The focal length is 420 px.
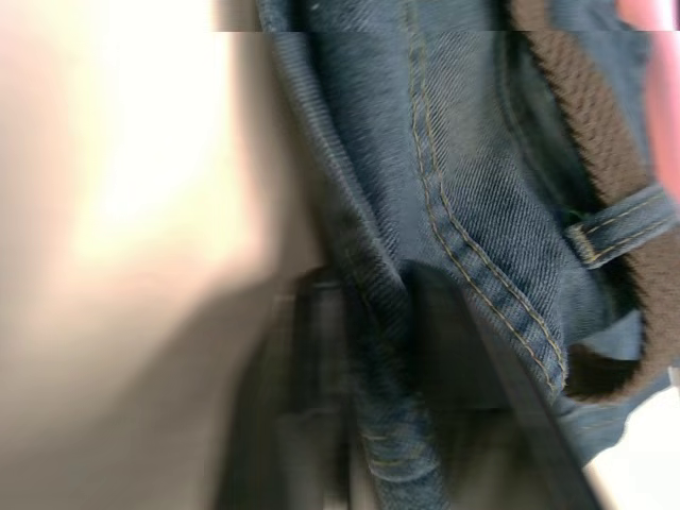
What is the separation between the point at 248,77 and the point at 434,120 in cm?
5.1

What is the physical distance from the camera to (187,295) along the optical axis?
80mm

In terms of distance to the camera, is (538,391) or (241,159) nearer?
(538,391)

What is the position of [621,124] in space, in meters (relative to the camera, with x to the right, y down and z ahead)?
(0.087, -0.039, 0.126)

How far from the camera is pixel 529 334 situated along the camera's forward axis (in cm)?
10.2

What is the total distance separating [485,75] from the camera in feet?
0.412

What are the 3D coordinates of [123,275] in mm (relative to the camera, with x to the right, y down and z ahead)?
(-39, 4, 74)

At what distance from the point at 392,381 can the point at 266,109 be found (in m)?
0.062

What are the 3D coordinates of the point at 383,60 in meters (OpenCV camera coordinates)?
(0.010, -0.044, 0.097)

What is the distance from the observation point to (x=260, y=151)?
8.8 centimetres

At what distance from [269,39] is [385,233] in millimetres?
47

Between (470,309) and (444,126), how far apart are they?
0.194ft

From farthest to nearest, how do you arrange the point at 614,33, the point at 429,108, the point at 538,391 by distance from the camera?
the point at 614,33 → the point at 429,108 → the point at 538,391

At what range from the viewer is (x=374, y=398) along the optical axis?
0.085m

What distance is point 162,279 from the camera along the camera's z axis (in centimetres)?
7.7

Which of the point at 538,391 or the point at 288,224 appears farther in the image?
the point at 288,224

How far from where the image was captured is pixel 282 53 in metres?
0.084

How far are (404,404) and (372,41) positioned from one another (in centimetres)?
7.9

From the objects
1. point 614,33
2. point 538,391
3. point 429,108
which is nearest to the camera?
point 538,391

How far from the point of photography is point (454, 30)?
4.69 inches

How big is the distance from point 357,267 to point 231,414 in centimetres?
3.8

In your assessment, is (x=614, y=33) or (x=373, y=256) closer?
(x=373, y=256)

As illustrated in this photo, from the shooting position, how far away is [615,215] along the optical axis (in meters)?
0.118
